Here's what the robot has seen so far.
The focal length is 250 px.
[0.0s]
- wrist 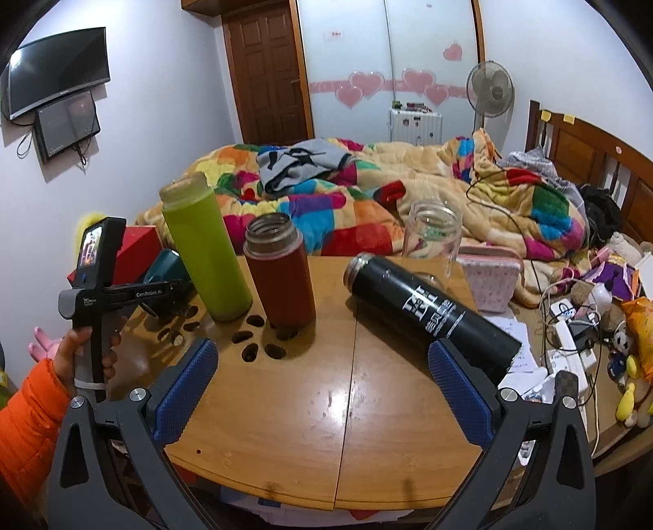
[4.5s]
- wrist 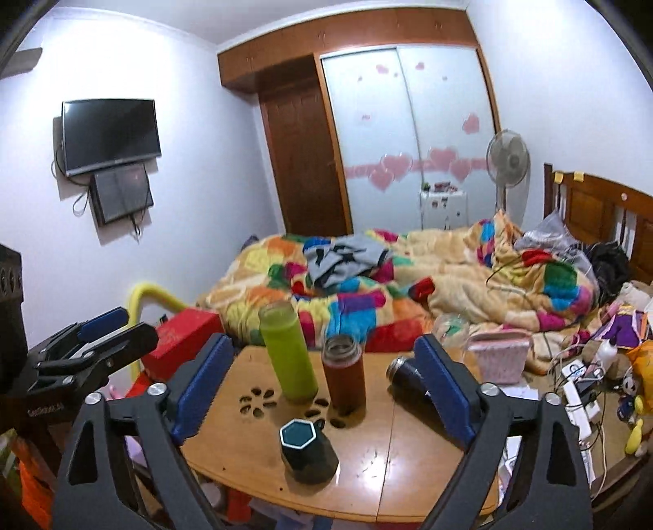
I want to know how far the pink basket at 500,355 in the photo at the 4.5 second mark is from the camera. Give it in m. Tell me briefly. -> It's roughly 0.470 m from the lens.
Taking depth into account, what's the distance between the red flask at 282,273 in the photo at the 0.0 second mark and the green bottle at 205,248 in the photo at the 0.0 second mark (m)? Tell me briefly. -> It comes to 0.089 m.
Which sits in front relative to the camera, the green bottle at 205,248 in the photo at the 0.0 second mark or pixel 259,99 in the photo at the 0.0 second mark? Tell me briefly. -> The green bottle at 205,248 in the photo at the 0.0 second mark is nearer.
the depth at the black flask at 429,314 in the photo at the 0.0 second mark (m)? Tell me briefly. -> Depth: 0.217 m.
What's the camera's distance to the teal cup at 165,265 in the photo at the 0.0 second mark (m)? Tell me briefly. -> The depth is 0.310 m.
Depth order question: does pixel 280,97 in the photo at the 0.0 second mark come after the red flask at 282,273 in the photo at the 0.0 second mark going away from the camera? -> Yes.
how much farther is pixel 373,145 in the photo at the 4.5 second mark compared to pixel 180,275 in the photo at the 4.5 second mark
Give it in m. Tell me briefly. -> Around 0.436 m, I think.
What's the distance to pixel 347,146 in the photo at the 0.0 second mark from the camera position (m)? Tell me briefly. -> That's 1.083 m.
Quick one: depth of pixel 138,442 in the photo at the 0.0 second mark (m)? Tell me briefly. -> The camera is 0.044 m from pixel 138,442 in the photo at the 0.0 second mark.
